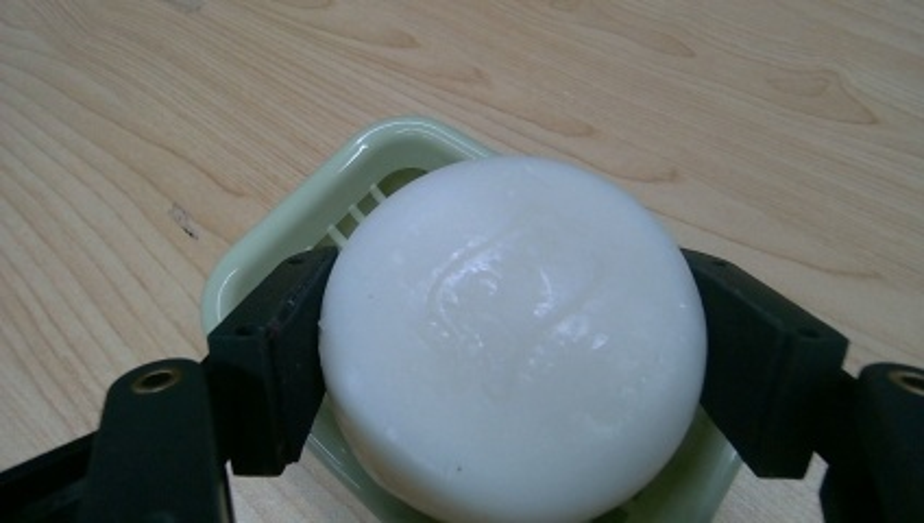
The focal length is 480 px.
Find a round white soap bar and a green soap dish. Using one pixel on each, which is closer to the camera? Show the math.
Round white soap bar: pixel (515, 325), depth ≈ 7.0 cm
Green soap dish: pixel (406, 147), depth ≈ 13.7 cm
Comparison: 7.0 < 13.7
Closer: round white soap bar
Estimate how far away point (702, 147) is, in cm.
16.7
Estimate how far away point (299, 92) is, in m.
0.19
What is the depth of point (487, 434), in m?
0.07
